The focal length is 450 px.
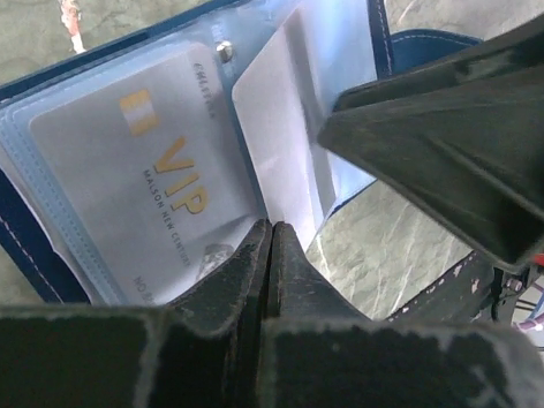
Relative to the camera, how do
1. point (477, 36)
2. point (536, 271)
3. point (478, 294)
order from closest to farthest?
point (477, 36), point (478, 294), point (536, 271)

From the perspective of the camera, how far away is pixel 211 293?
8.8cm

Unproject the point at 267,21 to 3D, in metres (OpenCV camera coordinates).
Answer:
(-0.001, -0.061, 0.148)

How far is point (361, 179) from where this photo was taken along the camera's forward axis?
0.207 meters

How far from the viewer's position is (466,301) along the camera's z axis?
33.9 centimetres

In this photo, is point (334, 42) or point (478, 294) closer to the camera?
point (334, 42)

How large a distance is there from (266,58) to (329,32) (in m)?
0.033

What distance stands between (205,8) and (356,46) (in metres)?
0.067

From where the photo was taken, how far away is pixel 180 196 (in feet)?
0.472

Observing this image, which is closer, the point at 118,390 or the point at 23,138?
the point at 118,390

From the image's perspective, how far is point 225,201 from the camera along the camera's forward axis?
157mm

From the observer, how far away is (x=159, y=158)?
136 millimetres

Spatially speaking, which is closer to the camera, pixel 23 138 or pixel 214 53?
pixel 23 138

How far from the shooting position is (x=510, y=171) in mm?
137

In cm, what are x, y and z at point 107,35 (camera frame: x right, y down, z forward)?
(-4.5, -4.7, 12.4)

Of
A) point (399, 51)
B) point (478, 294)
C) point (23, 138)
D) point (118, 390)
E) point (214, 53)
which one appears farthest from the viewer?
point (478, 294)

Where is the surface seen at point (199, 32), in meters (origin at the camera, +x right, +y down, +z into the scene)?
(-0.022, -0.052, 0.136)

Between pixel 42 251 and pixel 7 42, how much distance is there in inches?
2.18

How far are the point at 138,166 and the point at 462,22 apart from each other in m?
0.188

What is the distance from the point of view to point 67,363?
33 mm

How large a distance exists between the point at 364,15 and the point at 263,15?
0.052 m

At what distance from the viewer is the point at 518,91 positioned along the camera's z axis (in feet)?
0.390

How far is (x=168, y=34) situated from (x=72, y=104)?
0.118ft
